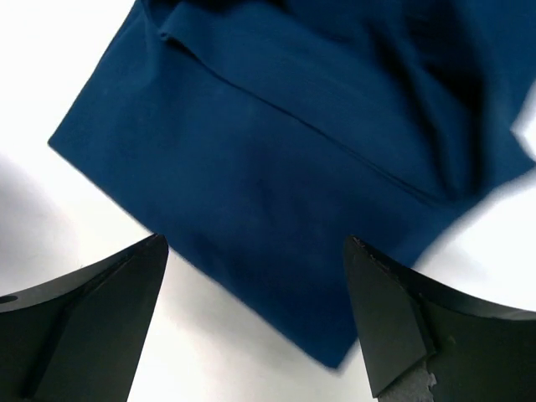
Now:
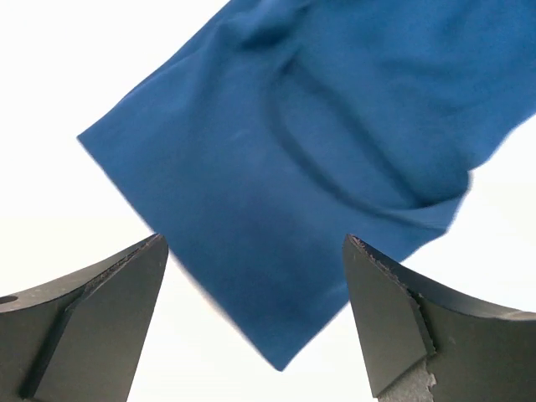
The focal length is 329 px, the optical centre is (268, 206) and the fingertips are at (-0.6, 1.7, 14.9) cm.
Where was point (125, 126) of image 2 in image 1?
[91, 116]
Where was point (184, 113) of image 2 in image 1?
[152, 84]
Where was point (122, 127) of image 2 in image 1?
[88, 118]
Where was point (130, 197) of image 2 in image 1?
[114, 195]
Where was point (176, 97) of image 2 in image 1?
[140, 65]
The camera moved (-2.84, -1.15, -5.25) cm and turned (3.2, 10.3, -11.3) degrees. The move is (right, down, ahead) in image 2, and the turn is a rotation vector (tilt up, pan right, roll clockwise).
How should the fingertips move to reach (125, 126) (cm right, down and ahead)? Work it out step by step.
Match in image 1: (91, 116)
Lens distortion: small
With the camera's turn undone = (91, 116) rotated by (-3.2, -10.3, 11.3) degrees = (33, 84)
Parallax in x = 33 - 125 = -92 px
Pixels from centre = 33 - 268 = -235 px
Depth = (focal length · move right - pixels from centre · move ahead) / parallax = (329 · (-2.84) - (-235) · (-5.25)) / (-92) = (-934.36 - 1233.75) / (-92) = -2168.11 / (-92) = 23.6 cm
Right of the camera = (x - centre x) · depth / focal length = (125 - 268) · 23.6 / 329 = -10.3 cm
Down from the camera = (y - centre y) · depth / focal length = (126 - 206) · 23.6 / 329 = -5.7 cm
Offset = (right, down, depth) - fingertips = (-10.3, -5.7, 23.6) - (-0.6, 1.7, 14.9) = (-9.7, -7.4, 8.7) cm
Between the fingers? no
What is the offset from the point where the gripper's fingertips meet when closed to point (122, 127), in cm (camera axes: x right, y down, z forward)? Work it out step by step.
Match in image 1: (88, 118)
Lens distortion: small
With the camera's turn undone = (88, 118) rotated by (-3.2, -10.3, 11.3) degrees = (29, 85)
Parallax in x = 29 - 122 = -93 px
Pixels from centre = 29 - 268 = -239 px
Depth = (focal length · move right - pixels from centre · move ahead) / parallax = (329 · (-2.84) - (-239) · (-5.25)) / (-93) = (-934.36 - 1254.75) / (-93) = -2189.11 / (-93) = 23.5 cm
Right of the camera = (x - centre x) · depth / focal length = (122 - 268) · 23.5 / 329 = -10.4 cm
Down from the camera = (y - centre y) · depth / focal length = (127 - 206) · 23.5 / 329 = -5.6 cm
Offset = (right, down, depth) - fingertips = (-10.4, -5.6, 23.5) - (-0.6, 1.7, 14.9) = (-9.8, -7.3, 8.6) cm
Between the fingers? no
